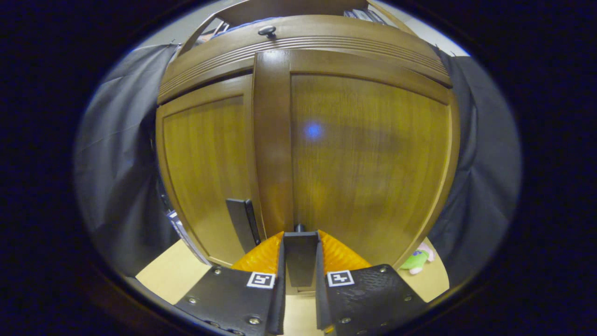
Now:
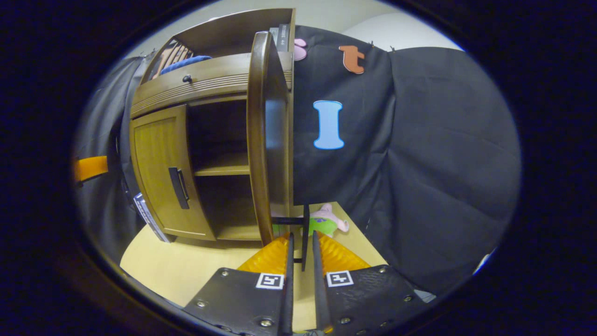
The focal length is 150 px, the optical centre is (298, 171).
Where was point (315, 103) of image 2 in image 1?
hidden
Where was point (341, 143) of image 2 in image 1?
hidden
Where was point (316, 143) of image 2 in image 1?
hidden
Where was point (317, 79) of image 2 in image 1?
hidden
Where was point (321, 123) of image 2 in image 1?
hidden
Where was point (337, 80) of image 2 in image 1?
hidden
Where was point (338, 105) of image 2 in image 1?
hidden
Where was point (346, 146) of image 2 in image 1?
hidden
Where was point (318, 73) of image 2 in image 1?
hidden
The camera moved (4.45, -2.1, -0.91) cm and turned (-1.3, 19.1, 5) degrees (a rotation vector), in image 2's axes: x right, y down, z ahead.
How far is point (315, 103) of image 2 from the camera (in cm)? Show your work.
Same point in image 1: hidden, so can't triangulate
Depth by eye ≈ 48.2 cm
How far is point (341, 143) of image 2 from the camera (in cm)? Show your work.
Same point in image 1: hidden, so can't triangulate
Depth by eye ≈ 50.1 cm
